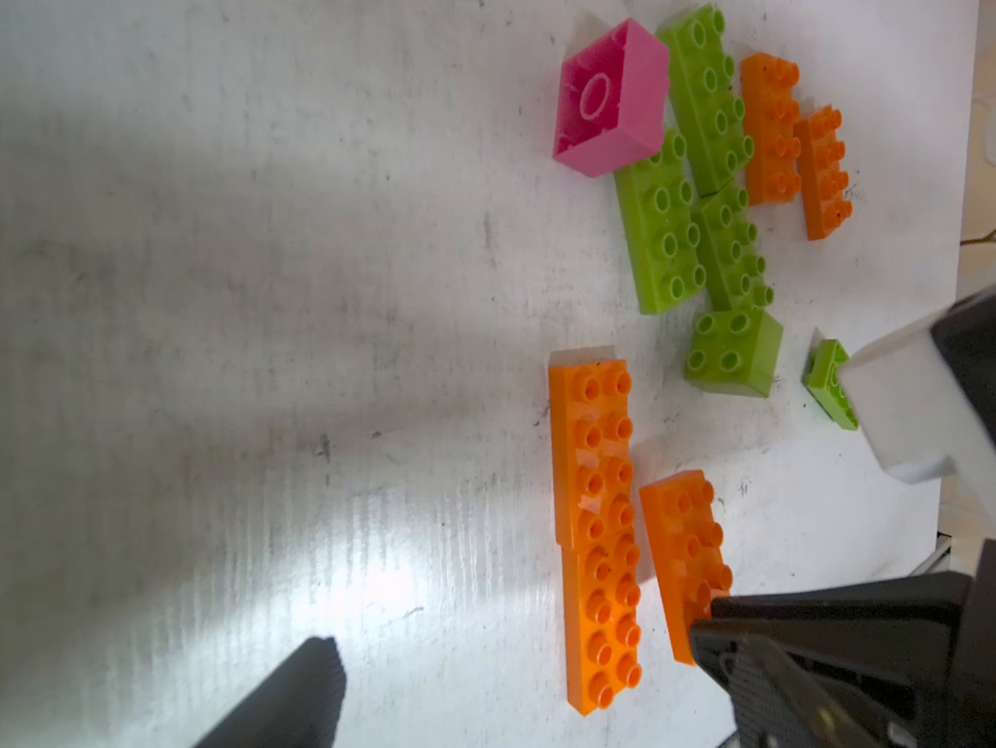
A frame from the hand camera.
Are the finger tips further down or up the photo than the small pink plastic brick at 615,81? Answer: down
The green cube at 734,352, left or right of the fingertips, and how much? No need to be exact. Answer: 3 inches to the right
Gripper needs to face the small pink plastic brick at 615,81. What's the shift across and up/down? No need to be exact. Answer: 1 inch to the right, 4 inches up
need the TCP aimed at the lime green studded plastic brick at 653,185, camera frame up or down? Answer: up
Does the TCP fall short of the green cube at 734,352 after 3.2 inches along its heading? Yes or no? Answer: yes
